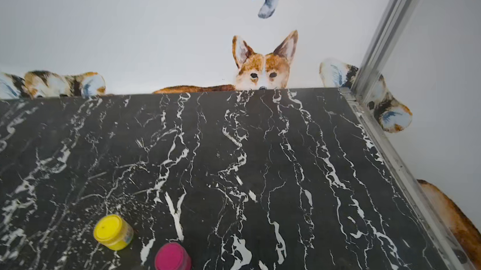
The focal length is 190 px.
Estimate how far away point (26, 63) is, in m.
0.446
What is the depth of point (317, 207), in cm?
28.8
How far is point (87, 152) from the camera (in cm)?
35.6
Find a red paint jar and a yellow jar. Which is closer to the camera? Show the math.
Red paint jar: at (173, 260), depth ≈ 21.4 cm
Yellow jar: at (113, 232), depth ≈ 23.6 cm
Depths: 21.4 < 23.6
Answer: red paint jar
